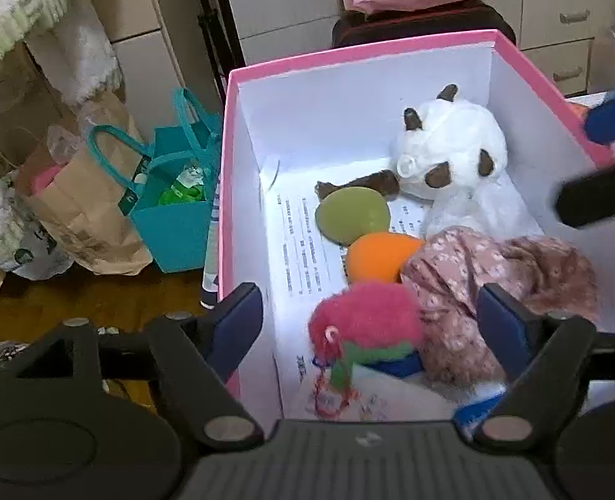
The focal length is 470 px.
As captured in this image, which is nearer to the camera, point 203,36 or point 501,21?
point 501,21

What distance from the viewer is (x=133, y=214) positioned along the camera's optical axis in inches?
33.20

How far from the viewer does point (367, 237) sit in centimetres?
28.9

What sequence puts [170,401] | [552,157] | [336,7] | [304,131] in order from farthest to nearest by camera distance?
[336,7] → [304,131] → [552,157] → [170,401]

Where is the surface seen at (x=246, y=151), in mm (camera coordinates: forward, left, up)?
(326, 44, 68)

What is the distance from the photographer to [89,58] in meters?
0.917

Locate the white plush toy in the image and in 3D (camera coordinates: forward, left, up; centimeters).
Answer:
(452, 158), at (29.8, -9.5, 6.0)

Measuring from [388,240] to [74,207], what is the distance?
0.780 m

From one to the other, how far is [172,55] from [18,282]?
33.42 inches

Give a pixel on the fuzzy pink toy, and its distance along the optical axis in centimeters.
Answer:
(366,320), 22.0 centimeters

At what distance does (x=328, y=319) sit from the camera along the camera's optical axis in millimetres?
231

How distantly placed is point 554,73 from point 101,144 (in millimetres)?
1168

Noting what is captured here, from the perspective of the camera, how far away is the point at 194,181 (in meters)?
0.936

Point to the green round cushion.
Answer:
[350, 216]

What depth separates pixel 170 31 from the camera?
0.995m

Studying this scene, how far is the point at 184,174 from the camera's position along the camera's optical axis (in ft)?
3.135

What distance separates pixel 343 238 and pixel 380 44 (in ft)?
0.449

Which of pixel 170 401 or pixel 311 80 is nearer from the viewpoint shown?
pixel 170 401

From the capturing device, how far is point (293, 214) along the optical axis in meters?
0.360

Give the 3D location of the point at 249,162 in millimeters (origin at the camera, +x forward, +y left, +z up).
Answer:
(327, 41, 61)
